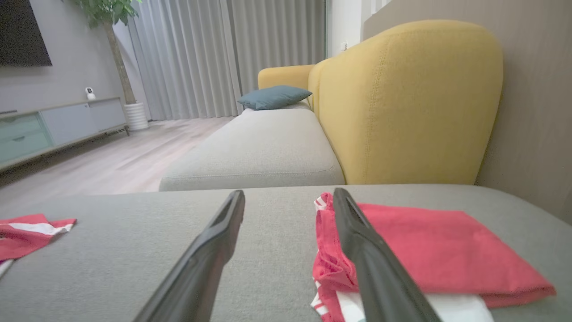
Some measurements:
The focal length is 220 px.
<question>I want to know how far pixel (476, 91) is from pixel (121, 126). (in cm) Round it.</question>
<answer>Approximately 336 cm</answer>
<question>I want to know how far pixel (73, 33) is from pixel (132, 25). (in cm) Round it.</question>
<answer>Approximately 110 cm</answer>
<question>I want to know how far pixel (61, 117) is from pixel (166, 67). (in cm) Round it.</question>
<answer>Approximately 193 cm</answer>
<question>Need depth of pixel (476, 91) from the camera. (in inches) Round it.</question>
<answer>Approximately 18 in</answer>
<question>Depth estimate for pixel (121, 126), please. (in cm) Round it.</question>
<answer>Approximately 270 cm</answer>
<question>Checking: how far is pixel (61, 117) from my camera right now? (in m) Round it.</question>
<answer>Approximately 1.96 m</answer>
